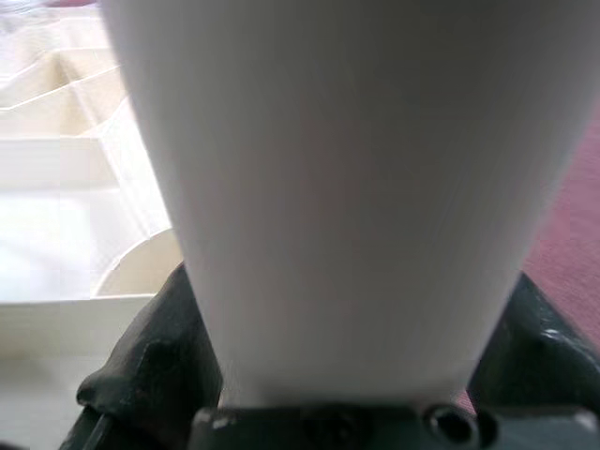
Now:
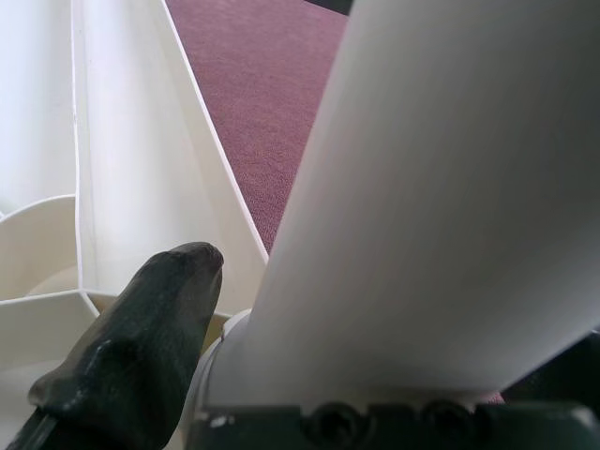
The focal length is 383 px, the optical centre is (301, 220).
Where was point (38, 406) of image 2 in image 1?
on the gripper
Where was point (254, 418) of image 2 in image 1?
on the gripper
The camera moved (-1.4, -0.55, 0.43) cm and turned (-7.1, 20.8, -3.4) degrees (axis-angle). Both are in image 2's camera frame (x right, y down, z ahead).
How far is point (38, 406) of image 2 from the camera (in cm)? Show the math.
In image 1: it moves with the camera, so can't triangulate
Depth by eye ≈ 5.6 cm
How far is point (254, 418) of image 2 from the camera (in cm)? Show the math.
In image 1: it moves with the camera, so can't triangulate
Depth by eye ≈ 5.0 cm
